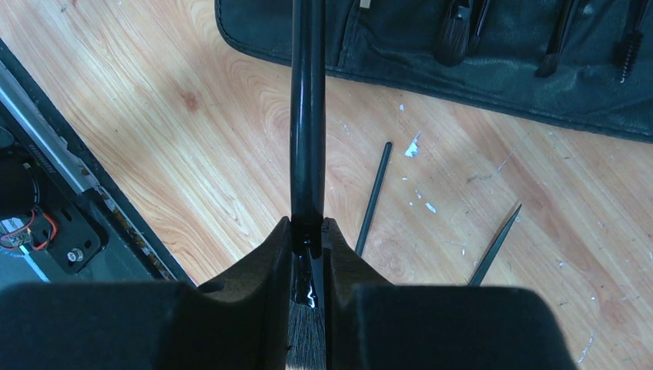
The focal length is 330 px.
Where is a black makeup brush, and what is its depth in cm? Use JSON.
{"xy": [452, 42], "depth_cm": 19.2}
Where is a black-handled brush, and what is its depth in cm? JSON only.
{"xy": [631, 42], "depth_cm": 17.2}
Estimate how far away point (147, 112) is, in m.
0.274
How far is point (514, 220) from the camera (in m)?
0.213
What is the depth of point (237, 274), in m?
0.082
